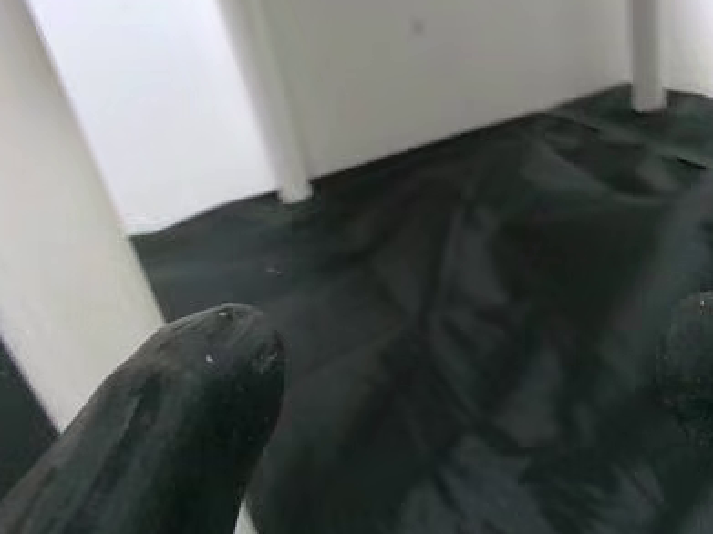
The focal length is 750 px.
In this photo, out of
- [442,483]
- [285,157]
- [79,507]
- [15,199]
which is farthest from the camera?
[285,157]

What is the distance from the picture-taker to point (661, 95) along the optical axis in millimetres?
691

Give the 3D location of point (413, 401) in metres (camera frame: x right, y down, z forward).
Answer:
(0.029, 0.068, 0.370)

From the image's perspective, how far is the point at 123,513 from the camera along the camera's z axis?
2.42 inches

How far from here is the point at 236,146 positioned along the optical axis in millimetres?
675

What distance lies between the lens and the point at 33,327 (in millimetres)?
175

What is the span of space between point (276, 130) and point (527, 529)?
464 millimetres

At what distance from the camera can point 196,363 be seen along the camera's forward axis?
79 mm

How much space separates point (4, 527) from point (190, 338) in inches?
1.18

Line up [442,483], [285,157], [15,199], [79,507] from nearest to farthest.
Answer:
[79,507] → [15,199] → [442,483] → [285,157]

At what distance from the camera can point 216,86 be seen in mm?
647

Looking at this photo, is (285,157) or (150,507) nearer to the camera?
(150,507)

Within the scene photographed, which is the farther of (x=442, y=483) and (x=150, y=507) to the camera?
(x=442, y=483)

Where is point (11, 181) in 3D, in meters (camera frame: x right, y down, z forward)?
(-0.074, -0.018, 0.166)

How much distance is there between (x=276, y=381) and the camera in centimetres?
9.7

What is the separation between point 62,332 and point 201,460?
0.12 m

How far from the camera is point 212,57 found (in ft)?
2.09

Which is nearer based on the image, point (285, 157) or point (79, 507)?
point (79, 507)

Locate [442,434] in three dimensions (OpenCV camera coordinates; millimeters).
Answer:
(40, 79, 343)

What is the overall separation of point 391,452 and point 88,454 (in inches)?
11.17

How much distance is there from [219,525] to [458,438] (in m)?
0.27

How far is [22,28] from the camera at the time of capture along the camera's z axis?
6.55 inches
